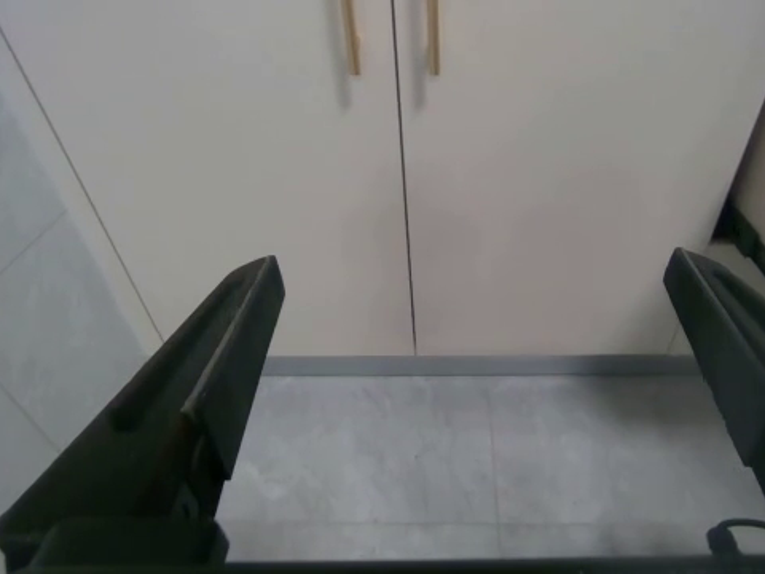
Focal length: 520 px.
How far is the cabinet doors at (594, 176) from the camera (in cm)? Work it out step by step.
Actual span: about 41.0 cm
Edge pixels: (405, 176), (730, 176)
Apparent span = 730 - 405 = 325 px
Depth = focal length * actual span / apparent span = 520 * 41.0 / 325 = 65.6 cm
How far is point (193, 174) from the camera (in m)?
0.63
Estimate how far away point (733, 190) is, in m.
0.69
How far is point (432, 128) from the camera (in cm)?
60.0
